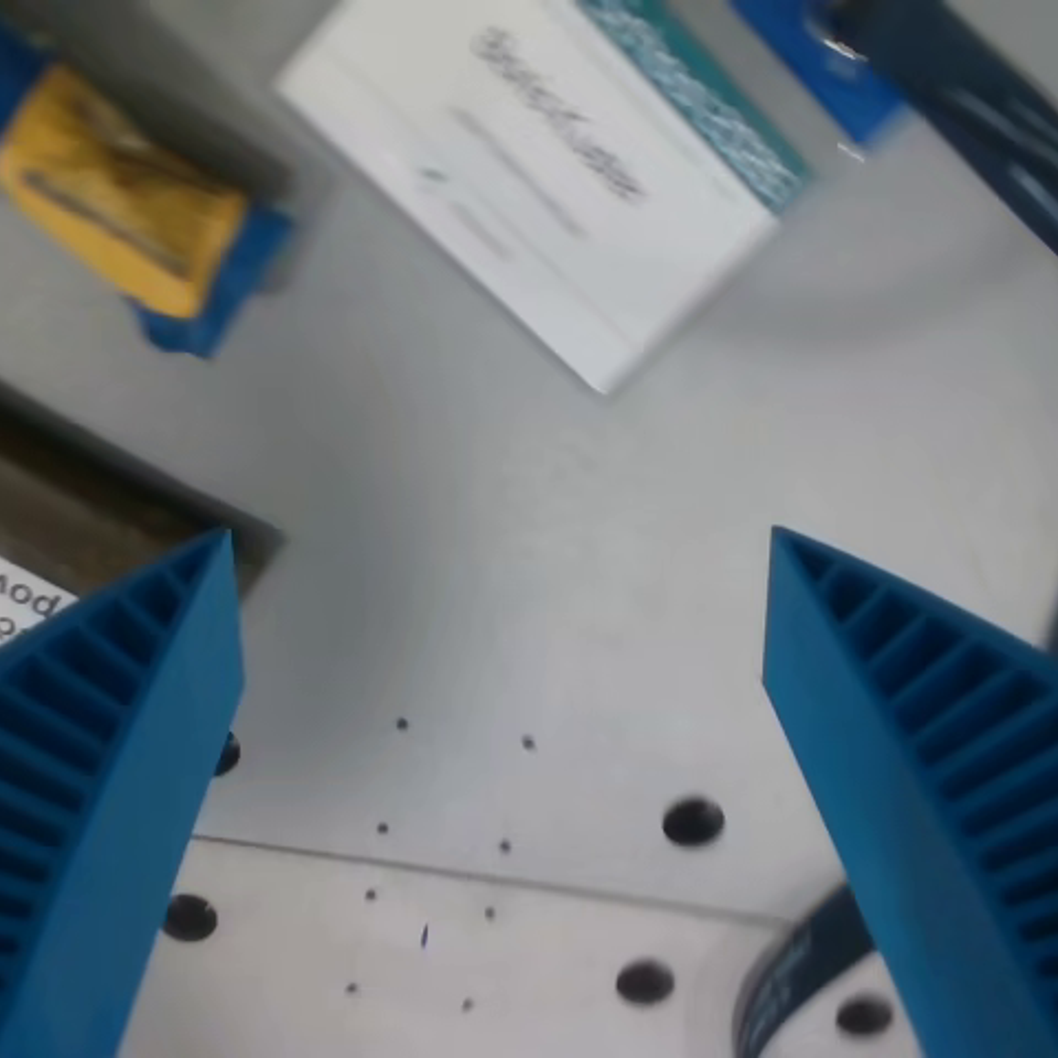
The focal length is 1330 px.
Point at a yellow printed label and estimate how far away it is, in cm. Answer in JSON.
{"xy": [153, 221], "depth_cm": 28.2}
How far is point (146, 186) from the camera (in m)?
0.281
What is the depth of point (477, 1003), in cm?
41.4
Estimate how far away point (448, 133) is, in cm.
30.3
